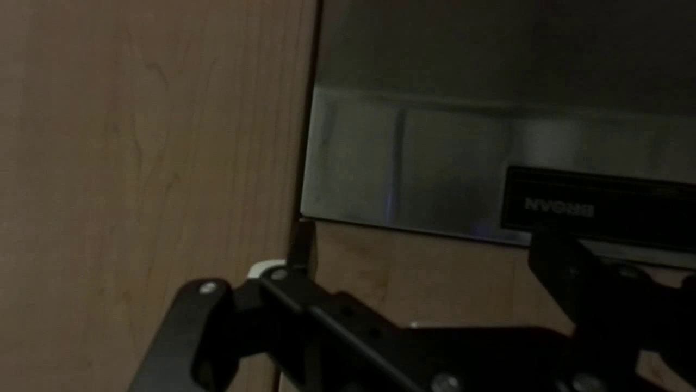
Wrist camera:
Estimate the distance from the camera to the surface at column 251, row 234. 205 millimetres
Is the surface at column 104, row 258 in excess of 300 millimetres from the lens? no
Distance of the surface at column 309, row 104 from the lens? 200 millimetres
